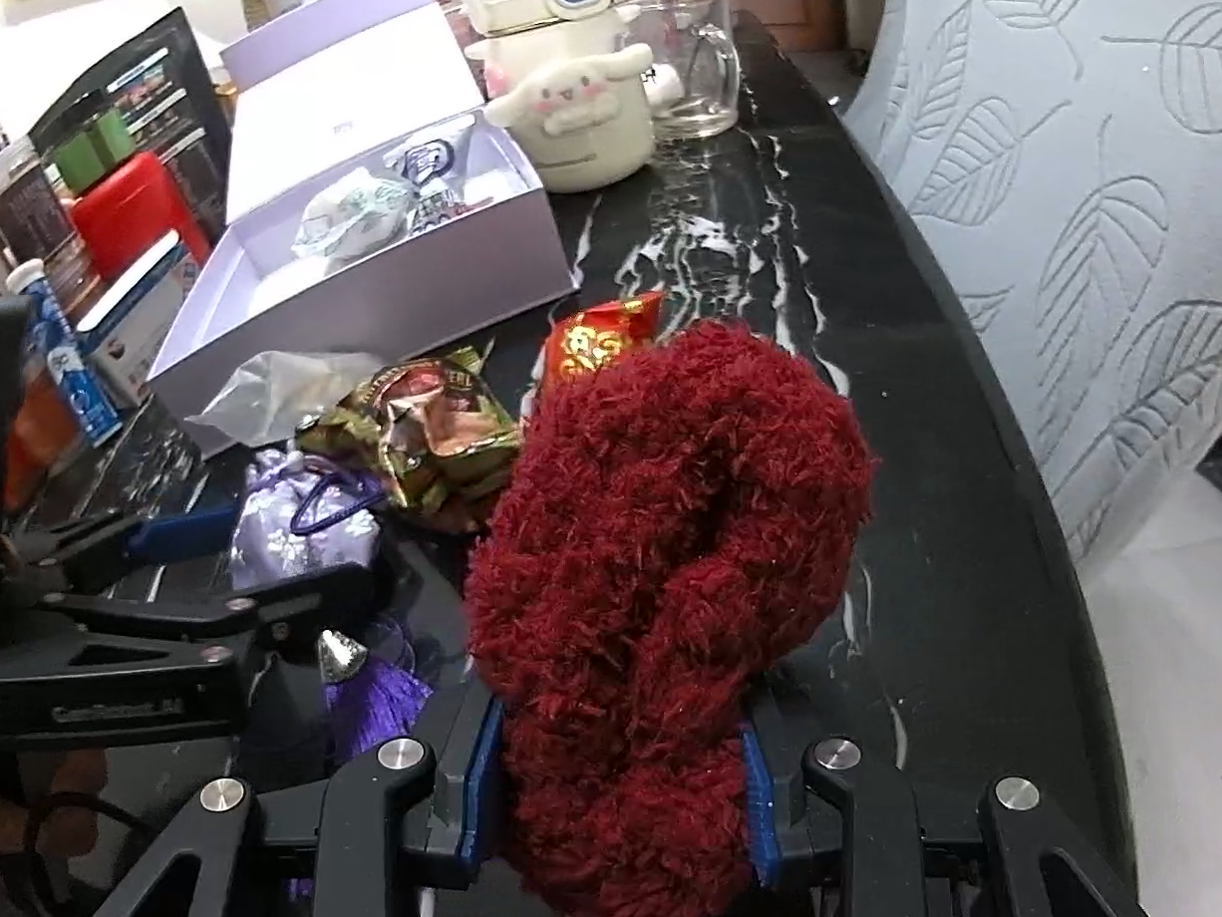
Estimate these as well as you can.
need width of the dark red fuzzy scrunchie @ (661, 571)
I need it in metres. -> I'd say 0.051 m.
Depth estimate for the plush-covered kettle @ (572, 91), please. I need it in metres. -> 0.294 m or so.
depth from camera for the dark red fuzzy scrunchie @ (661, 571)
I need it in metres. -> Roughly 0.087 m from the viewpoint.
